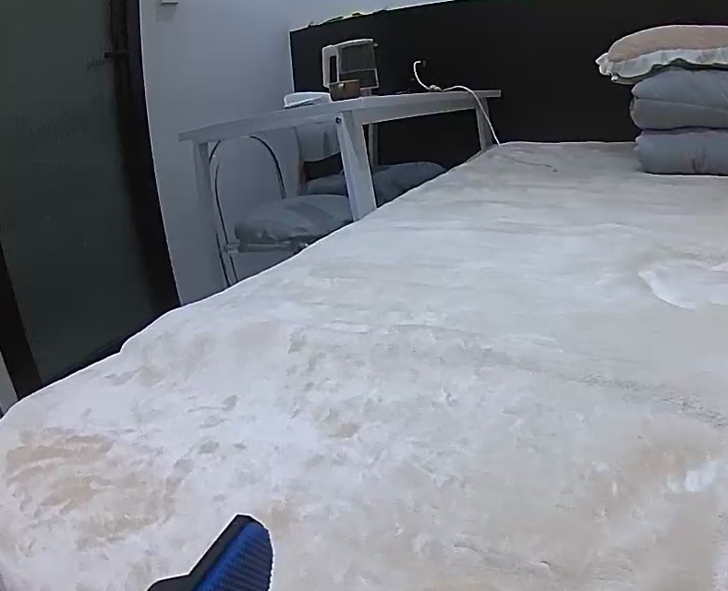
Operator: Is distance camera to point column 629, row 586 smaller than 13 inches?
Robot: yes
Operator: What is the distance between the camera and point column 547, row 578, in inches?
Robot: roughly 9.8 inches
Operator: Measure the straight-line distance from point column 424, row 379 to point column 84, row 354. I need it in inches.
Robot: roughly 60.5 inches
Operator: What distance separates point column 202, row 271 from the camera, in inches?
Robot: roughly 80.9 inches
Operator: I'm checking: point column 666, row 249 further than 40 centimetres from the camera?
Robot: yes
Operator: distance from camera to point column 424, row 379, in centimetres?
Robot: roughly 44.6 centimetres
